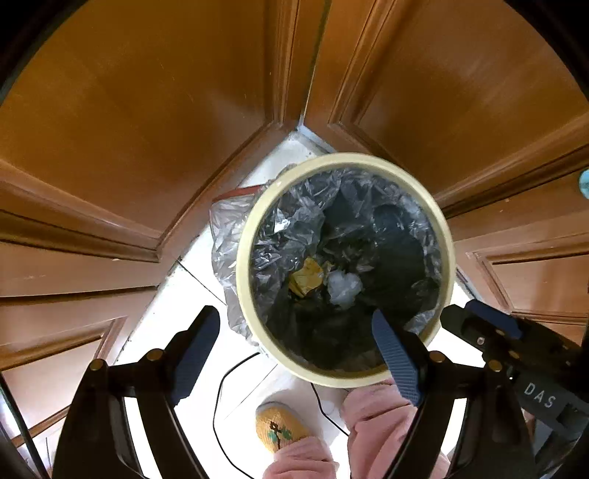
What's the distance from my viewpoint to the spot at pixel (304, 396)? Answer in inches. 16.4 inches
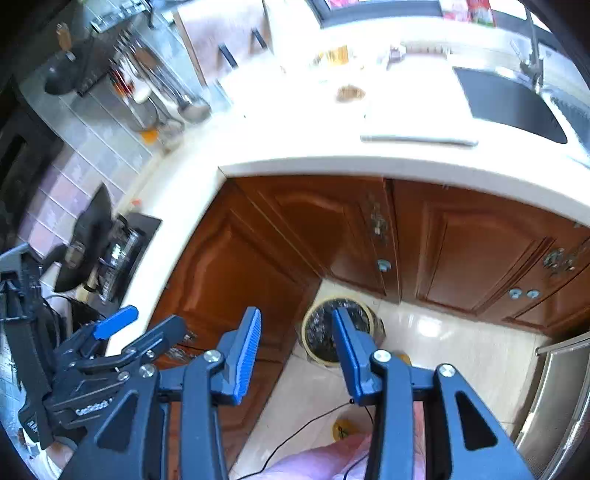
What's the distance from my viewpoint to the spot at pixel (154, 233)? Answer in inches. 17.1 inches
